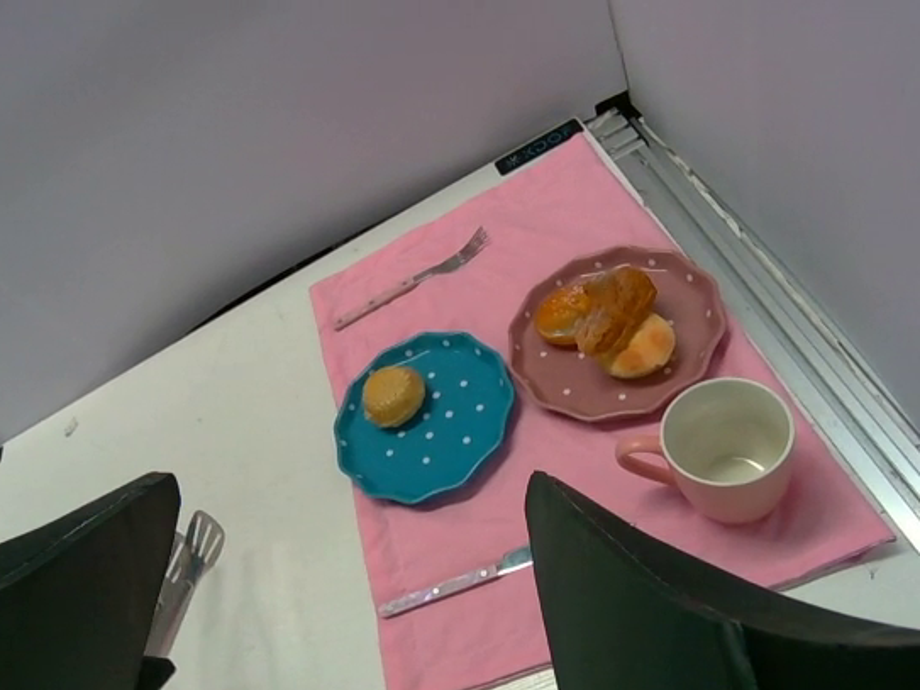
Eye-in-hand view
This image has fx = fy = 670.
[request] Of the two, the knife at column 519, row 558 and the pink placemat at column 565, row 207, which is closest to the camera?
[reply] knife
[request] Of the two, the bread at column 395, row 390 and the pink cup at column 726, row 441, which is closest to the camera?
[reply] pink cup
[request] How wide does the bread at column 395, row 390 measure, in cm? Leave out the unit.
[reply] 6.3
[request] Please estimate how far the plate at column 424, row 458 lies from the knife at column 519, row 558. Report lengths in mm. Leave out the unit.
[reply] 142
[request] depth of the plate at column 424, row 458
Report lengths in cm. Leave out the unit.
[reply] 66.2
